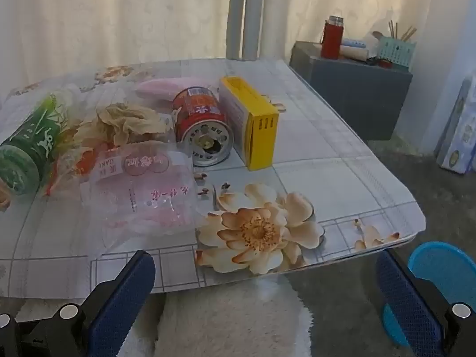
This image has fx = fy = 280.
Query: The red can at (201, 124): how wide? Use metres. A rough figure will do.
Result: 0.06 metres
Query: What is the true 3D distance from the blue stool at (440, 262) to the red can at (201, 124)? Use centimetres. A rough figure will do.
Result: 68 centimetres
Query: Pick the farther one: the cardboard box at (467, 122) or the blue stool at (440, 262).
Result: the cardboard box
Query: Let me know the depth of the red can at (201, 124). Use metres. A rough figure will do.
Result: 0.27 metres
